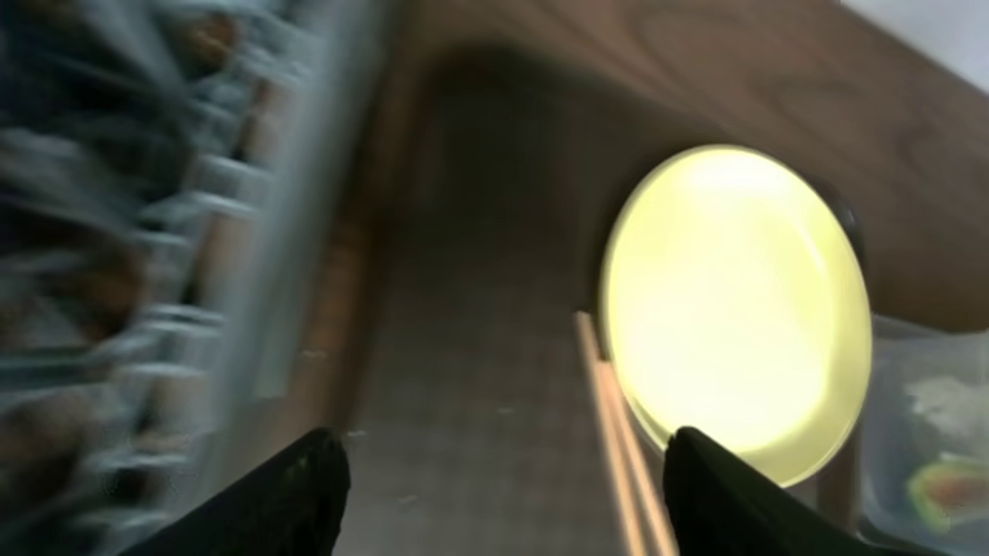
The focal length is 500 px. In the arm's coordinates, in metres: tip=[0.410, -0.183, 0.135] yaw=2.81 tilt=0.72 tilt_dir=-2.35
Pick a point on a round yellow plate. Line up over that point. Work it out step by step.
Round yellow plate: pixel (736, 301)
Going straight down, the gripper lands at: (383, 405)
Gap right in the picture ≈ 0.199 m
Gap up in the picture ≈ 0.057 m
Picture right, in the arm's axes = (cos(yaw), sin(yaw)) = (cos(2.81), sin(2.81)) = (-0.946, 0.326)
Picture up, in the arm's axes = (-sin(yaw), cos(yaw)) = (-0.326, -0.946)
Move = gap right × picture right + gap up × picture up = 0.199 × (-0.946, 0.326) + 0.057 × (-0.326, -0.946) = (-0.207, 0.011) m
Goal = tip + move = (0.410, -0.183) + (-0.207, 0.011) = (0.203, -0.172) m
Length of the move = √((-0.207)² + 0.011²) = 0.207 m
Lined up before moving (within 0.02 m)? 0.207 ≥ 0.02, so no
